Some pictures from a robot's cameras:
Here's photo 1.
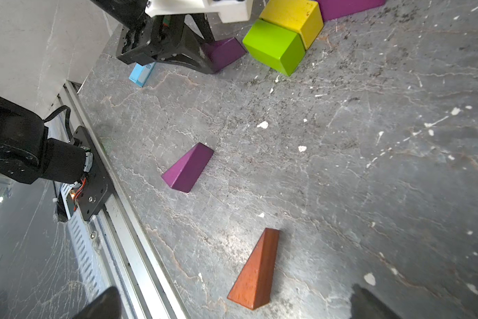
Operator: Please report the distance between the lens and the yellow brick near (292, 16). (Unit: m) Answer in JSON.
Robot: {"answer_m": 0.234}
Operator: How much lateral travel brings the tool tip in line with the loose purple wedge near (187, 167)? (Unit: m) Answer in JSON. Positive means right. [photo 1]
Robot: {"right_m": -0.061}
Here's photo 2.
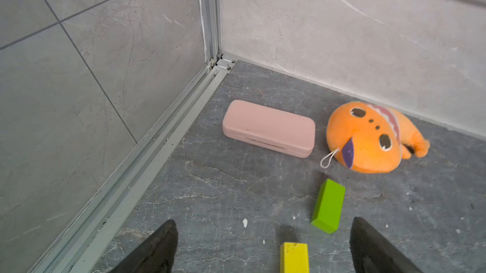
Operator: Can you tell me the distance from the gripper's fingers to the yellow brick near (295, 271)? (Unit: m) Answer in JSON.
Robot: {"answer_m": 0.165}
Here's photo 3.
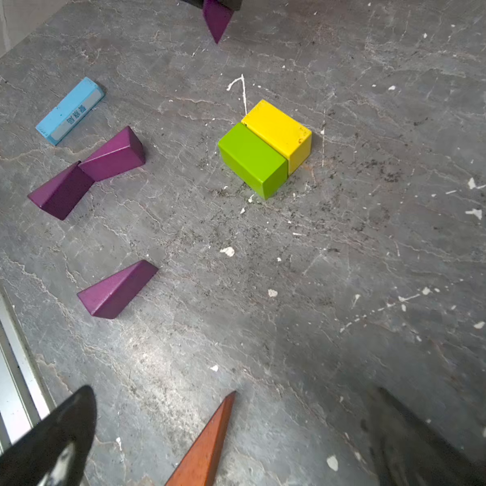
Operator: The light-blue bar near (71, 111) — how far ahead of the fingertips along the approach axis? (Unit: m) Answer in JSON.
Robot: {"answer_m": 0.288}
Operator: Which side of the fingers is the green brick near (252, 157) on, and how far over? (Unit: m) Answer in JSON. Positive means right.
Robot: {"right_m": 0.012}
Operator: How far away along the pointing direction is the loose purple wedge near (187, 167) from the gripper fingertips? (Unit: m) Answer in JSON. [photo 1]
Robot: {"answer_m": 0.168}
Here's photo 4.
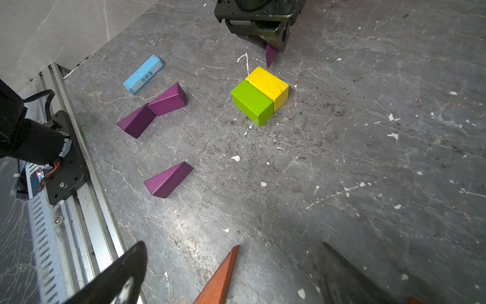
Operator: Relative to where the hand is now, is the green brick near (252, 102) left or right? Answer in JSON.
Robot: {"answer": "right"}
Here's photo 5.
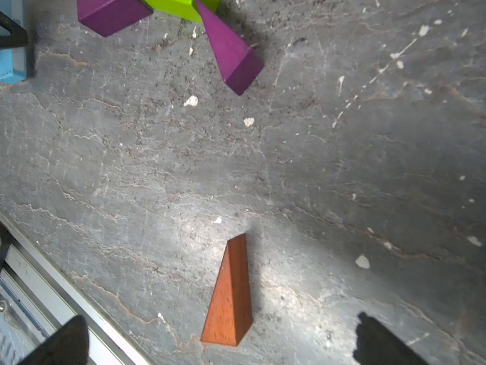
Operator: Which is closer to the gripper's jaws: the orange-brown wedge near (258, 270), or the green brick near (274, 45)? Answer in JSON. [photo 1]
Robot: {"answer": "orange-brown wedge"}
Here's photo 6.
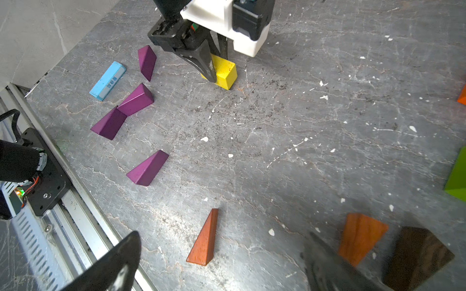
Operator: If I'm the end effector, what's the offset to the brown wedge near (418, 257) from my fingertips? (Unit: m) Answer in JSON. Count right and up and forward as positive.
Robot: {"right_m": 0.185, "up_m": -0.071, "forward_m": 0.034}
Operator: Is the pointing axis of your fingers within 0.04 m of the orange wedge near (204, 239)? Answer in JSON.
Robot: {"answer": false}
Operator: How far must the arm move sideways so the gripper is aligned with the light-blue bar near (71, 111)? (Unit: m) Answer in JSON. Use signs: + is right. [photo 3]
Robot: {"right_m": -0.197}
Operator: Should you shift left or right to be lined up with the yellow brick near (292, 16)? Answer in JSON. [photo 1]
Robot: {"answer": "right"}
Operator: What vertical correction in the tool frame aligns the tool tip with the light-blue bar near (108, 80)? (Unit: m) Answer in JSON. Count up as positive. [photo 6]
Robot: {"up_m": 0.049}
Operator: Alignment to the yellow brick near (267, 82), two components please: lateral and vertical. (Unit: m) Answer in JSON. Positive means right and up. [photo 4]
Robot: {"right_m": 0.046, "up_m": 0.062}
